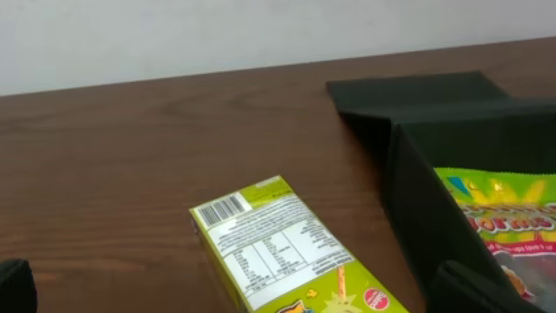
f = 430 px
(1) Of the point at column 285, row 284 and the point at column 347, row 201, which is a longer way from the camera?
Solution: The point at column 347, row 201
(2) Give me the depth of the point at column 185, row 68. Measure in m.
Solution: 0.597 m
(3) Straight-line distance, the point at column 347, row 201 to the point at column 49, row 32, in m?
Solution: 0.446 m
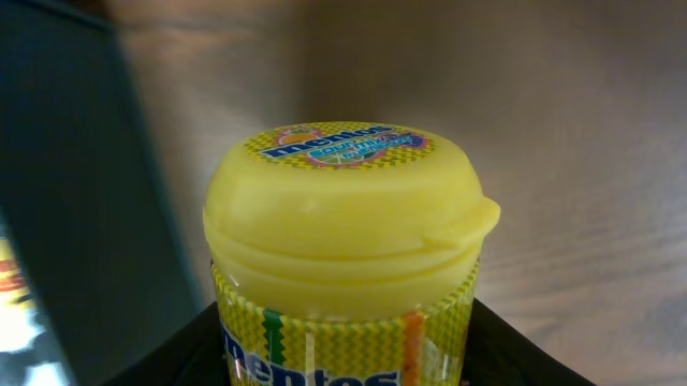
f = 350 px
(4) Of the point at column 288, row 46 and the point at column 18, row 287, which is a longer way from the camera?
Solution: The point at column 288, row 46
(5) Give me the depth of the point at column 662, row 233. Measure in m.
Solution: 0.174 m
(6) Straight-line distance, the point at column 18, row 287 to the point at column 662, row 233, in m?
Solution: 0.265 m
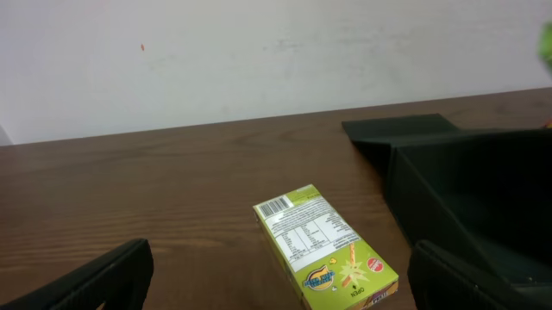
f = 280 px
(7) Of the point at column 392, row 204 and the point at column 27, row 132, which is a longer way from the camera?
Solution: The point at column 27, row 132
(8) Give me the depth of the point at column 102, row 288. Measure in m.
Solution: 0.070 m
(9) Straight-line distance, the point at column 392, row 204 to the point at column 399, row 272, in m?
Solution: 0.087 m
